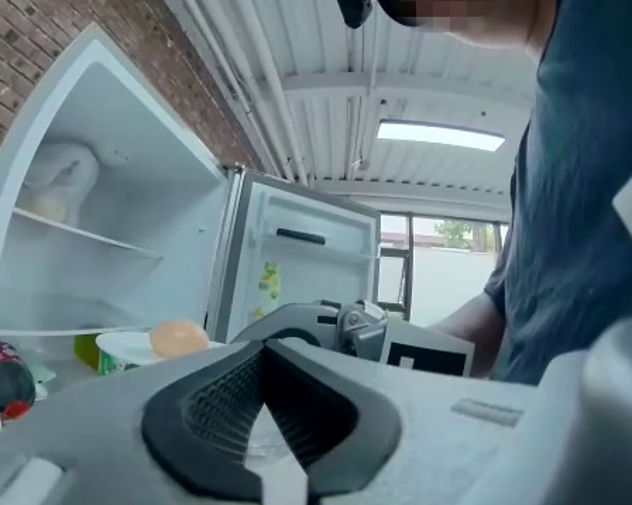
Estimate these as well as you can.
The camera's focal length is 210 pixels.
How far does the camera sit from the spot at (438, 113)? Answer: 76.4 inches
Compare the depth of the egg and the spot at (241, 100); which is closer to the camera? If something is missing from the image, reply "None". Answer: The egg
